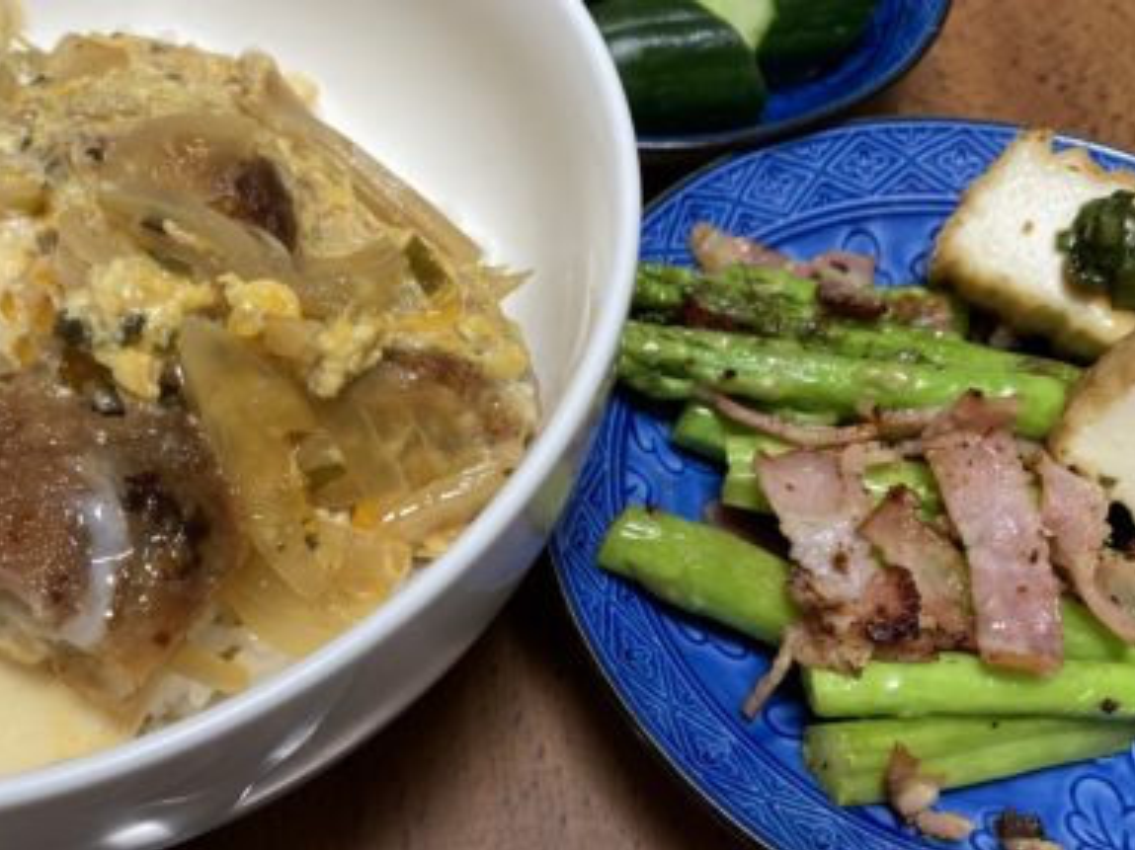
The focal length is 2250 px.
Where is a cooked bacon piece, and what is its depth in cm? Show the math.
Location: (997, 534)
Edges: (961, 398), (1035, 670)
Apparent size = sqrt((1035 - 961)^2 + (670 - 398)^2) = 282 px
Physical size ≈ 4.9 cm
Depth = focal length * physical size / apparent size = 2250 * 4.9 / 282 = 39.1 cm
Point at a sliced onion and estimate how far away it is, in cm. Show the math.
Location: (256, 445)
Edges: (205, 321), (315, 599)
Apparent size = sqrt((315 - 205)^2 + (599 - 321)^2) = 299 px
Physical size ≈ 4.0 cm
Depth = focal length * physical size / apparent size = 2250 * 4.0 / 299 = 30.1 cm
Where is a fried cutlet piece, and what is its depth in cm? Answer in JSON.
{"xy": [54, 522], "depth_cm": 28.8}
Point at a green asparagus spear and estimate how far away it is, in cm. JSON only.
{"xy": [771, 608], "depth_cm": 39.3}
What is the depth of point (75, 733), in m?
0.29
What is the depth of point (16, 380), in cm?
30.5
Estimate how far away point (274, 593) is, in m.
0.30
